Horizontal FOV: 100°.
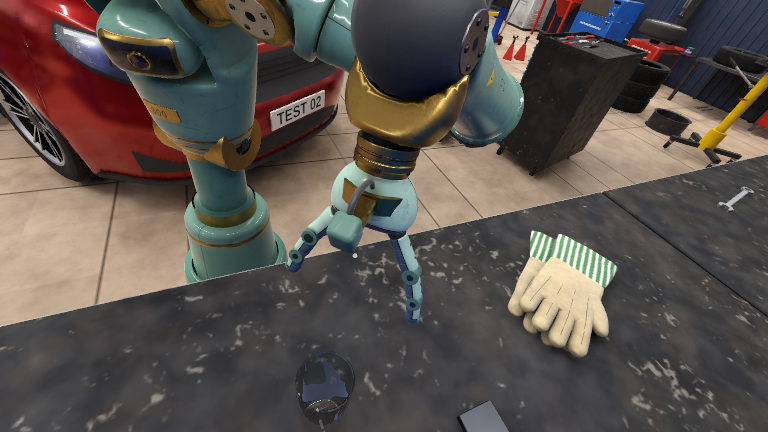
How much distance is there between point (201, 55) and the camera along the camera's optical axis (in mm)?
427

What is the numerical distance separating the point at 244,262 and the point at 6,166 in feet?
6.90

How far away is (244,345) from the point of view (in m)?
0.43

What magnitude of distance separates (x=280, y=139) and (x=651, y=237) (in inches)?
67.08

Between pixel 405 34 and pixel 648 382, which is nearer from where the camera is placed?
pixel 405 34

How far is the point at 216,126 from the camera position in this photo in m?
0.50

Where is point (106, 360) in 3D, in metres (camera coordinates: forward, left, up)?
(0.389, 0.331, -0.172)

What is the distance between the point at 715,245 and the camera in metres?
0.76

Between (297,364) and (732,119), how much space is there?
4.50 meters

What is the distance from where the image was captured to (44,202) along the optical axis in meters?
1.65

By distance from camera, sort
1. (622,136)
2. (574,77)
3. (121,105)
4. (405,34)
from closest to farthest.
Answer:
(405,34), (121,105), (574,77), (622,136)

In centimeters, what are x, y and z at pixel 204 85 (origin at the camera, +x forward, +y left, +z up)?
(44.6, 24.5, 17.8)

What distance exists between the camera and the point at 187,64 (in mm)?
410

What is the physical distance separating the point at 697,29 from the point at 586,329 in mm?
7074

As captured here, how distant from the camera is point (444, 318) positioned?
50.5 cm

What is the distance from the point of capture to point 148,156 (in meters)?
1.45

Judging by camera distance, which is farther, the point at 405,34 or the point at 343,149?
the point at 343,149

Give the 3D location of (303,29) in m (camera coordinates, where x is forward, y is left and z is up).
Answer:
(0.341, 0.084, 0.195)

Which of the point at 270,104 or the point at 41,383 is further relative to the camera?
the point at 270,104

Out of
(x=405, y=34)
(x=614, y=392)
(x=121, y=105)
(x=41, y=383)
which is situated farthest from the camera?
(x=121, y=105)

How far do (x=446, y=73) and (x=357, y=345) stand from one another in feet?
1.29

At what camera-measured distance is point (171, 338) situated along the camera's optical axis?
419mm

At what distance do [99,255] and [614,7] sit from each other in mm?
7352
